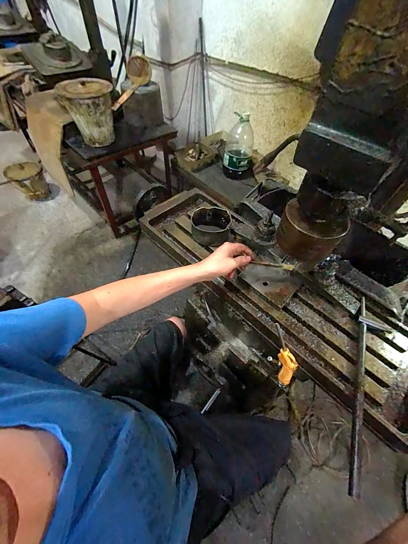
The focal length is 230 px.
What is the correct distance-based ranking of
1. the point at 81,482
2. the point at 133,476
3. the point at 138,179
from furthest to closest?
the point at 138,179, the point at 133,476, the point at 81,482

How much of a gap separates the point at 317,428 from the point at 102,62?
2248mm

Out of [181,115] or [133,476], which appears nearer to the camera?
[133,476]

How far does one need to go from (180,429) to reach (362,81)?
0.71 metres

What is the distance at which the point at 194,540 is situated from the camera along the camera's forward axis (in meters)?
0.45

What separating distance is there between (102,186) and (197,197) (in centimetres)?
168.7

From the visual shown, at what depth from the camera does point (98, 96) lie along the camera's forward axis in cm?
110.1

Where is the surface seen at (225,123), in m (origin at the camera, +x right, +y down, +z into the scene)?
(0.182, -1.219, 1.889)

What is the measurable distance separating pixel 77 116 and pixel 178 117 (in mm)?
1098

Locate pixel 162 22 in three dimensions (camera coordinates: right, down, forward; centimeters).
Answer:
(-29.0, -176.2, 162.9)

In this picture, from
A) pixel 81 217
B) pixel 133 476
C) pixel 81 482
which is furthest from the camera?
pixel 81 217

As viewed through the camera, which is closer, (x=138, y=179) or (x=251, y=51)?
(x=251, y=51)

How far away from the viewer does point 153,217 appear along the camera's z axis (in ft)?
2.32

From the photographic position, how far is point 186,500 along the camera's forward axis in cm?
44.1

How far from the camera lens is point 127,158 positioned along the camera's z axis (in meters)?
2.41

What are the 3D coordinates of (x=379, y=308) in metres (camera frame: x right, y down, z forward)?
(0.435, 0.090, 0.565)

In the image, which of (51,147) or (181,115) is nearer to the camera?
(51,147)

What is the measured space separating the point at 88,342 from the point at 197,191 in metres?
1.06

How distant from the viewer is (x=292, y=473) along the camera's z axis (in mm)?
918

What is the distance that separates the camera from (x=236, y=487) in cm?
49.5

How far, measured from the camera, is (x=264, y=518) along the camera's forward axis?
971mm

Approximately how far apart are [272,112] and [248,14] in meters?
0.54

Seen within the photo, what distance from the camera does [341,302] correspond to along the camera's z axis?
1.727ft
